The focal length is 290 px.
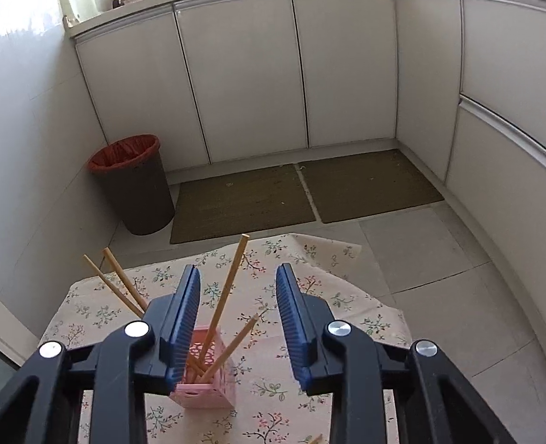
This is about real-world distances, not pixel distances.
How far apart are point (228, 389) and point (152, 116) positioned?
0.982 meters

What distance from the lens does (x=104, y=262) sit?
2.914ft

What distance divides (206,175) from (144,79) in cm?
47.5

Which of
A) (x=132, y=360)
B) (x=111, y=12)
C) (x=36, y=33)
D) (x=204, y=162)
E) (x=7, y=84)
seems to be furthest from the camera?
(x=204, y=162)

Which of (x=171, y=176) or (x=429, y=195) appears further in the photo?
(x=171, y=176)

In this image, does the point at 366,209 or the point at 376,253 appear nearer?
the point at 376,253

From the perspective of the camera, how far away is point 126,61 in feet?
2.697

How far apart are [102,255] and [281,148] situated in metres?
0.799

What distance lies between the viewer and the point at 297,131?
1.111 meters

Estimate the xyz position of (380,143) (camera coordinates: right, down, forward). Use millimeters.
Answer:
(482, -335, 1201)

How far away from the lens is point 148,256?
35.48 inches

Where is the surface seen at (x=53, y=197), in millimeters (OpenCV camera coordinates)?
(-616, -60, 658)

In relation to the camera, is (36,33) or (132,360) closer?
(132,360)

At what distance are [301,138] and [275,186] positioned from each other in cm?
22.1

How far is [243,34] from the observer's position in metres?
0.837

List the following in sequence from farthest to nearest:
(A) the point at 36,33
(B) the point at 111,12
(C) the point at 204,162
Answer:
(C) the point at 204,162 > (B) the point at 111,12 > (A) the point at 36,33

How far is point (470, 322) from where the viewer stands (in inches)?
23.44

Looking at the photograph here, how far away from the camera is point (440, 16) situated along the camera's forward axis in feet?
1.985

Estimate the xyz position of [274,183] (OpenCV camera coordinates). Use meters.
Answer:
(0.005, -0.148, 1.140)

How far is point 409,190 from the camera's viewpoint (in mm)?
1024

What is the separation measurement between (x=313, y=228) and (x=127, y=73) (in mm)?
845

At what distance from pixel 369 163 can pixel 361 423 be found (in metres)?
1.231

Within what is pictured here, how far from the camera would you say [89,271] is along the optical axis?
0.800 meters
